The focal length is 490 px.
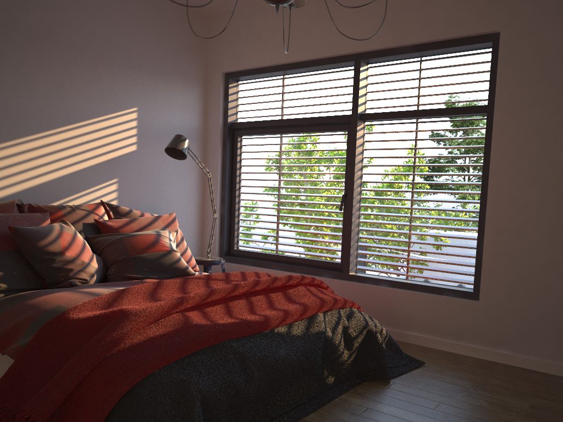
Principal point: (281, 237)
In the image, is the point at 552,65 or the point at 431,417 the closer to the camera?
the point at 431,417

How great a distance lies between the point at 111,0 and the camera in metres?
4.07

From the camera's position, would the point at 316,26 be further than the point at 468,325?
Yes

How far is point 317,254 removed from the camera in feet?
15.0

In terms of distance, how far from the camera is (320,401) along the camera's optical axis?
2.68 m

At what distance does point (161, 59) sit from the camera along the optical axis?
4.55 meters

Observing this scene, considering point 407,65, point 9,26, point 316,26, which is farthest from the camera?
point 316,26

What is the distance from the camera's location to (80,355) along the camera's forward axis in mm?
1915

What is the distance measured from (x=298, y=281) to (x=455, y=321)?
4.57 ft

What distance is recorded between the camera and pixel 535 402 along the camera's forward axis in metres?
2.82

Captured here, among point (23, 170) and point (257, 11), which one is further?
point (257, 11)

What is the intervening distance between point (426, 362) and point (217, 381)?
1925 millimetres

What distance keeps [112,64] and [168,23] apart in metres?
0.79

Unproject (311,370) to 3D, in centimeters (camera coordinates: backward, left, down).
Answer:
(-261, -16, 71)

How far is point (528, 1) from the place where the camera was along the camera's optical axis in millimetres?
3297

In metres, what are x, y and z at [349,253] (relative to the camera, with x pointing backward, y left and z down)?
(-4.24, -0.60, 0.13)

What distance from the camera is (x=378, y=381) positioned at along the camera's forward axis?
120 inches

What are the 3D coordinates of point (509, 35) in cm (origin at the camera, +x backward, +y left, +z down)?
(-337, -158, -140)

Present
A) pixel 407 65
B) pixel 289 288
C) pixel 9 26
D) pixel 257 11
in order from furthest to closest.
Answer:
pixel 257 11, pixel 407 65, pixel 9 26, pixel 289 288

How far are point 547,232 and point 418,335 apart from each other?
1.22m

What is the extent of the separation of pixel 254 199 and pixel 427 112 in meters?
1.92

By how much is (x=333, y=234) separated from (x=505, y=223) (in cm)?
151

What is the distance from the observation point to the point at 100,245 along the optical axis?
11.3 feet
